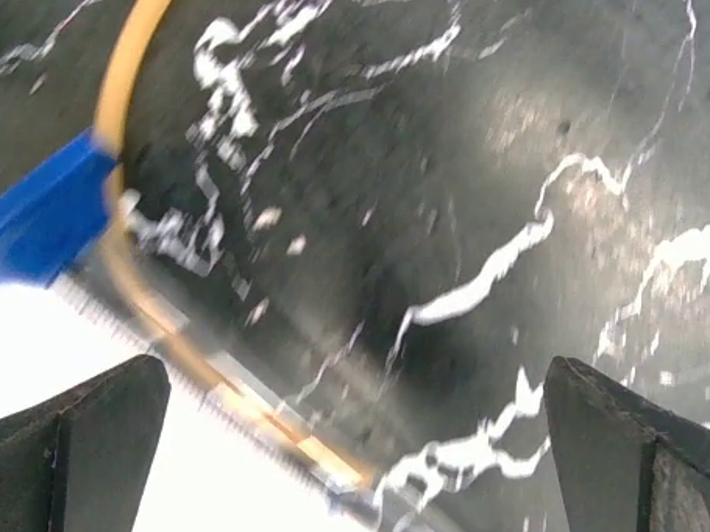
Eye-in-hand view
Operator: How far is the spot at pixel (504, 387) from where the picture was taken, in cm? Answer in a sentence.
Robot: In camera coordinates, the spot at pixel (504, 387) has a depth of 20.2cm.
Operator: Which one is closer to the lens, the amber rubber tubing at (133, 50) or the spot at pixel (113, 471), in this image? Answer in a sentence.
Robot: Looking at the amber rubber tubing at (133, 50) and the spot at pixel (113, 471), the camera sits closer to the spot at pixel (113, 471).
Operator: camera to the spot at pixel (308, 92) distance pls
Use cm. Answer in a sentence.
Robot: Looking through the camera, the spot at pixel (308, 92) is about 19.2cm away.
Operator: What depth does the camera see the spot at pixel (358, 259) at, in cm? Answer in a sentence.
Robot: Relative to the camera, the spot at pixel (358, 259) sits at a depth of 20.0cm.
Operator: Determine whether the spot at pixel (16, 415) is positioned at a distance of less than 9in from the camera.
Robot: yes
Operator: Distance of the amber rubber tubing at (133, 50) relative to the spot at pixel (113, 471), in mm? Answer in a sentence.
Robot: The Euclidean distance from the spot at pixel (113, 471) to the amber rubber tubing at (133, 50) measures 122mm.
